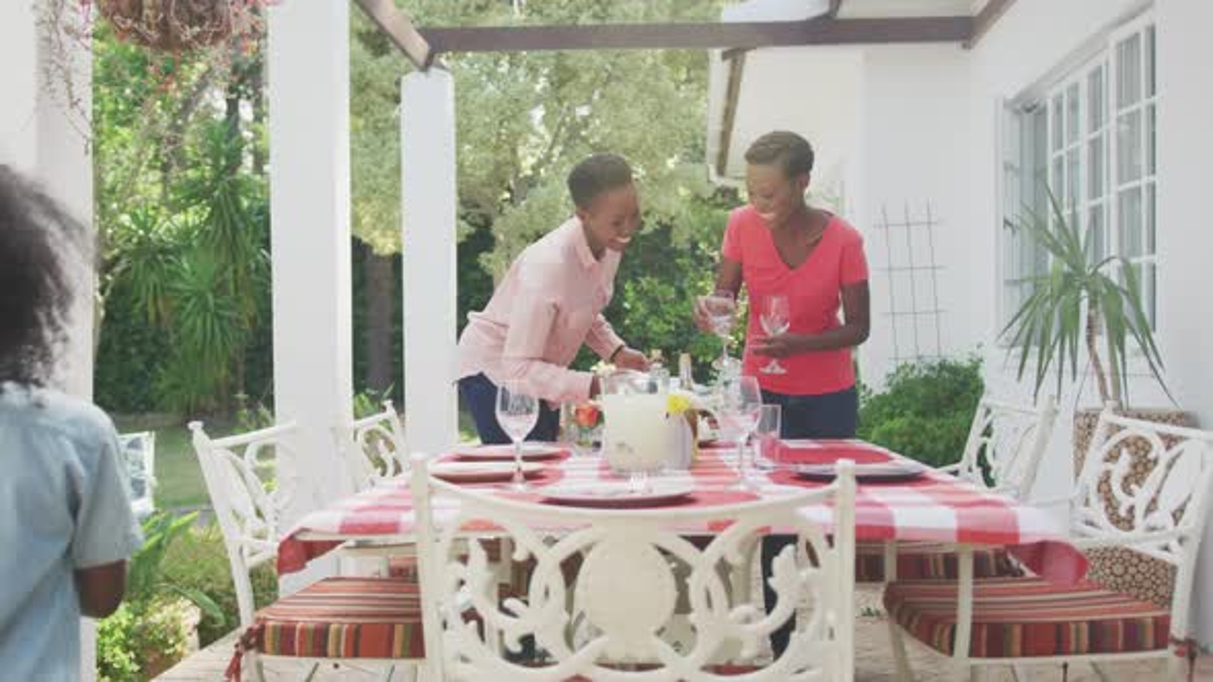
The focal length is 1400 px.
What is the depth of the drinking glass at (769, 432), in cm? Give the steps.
Edges: (771, 404), (765, 468)
Actual span ≈ 14.6 cm
Apparent span = √((771 − 765)² + (468 − 404)²) = 64 px
Distance from the camera = focal length × actual span ÷ apparent span = 1400 × 14.6 ÷ 64 = 319.4 cm
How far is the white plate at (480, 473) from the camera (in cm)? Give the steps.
Edges: (429, 472), (545, 472)
Actual span ≈ 26.8 cm
Apparent span = 545 − 429 = 116 px
Distance from the camera = focal length × actual span ÷ apparent span = 1400 × 26.8 ÷ 116 = 323.4 cm
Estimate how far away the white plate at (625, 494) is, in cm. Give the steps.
Edges: (538, 494), (691, 494)
Actual span ≈ 29.3 cm
Apparent span = 691 − 538 = 153 px
Distance from the camera = focal length × actual span ÷ apparent span = 1400 × 29.3 ÷ 153 = 268.1 cm
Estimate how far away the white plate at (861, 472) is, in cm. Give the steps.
Edges: (794, 473), (926, 469)
Actual span ≈ 28.4 cm
Apparent span = √((926 − 794)² + (473 − 469)²) = 132 px
Distance from the camera = focal length × actual span ÷ apparent span = 1400 × 28.4 ÷ 132 = 301.2 cm
